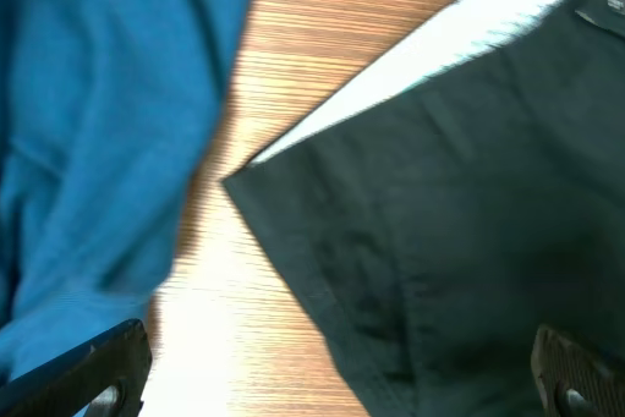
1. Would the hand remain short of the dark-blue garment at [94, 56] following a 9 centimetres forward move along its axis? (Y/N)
Y
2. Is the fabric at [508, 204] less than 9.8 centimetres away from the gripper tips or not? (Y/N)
N
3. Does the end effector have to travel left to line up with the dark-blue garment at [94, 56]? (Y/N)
Y
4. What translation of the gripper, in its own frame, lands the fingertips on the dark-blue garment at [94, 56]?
11.9 centimetres to the left; 5.0 centimetres up; 12.8 centimetres forward
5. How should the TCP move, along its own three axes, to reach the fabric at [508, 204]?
9.6 centimetres to the right; 3.3 centimetres down; 13.6 centimetres forward
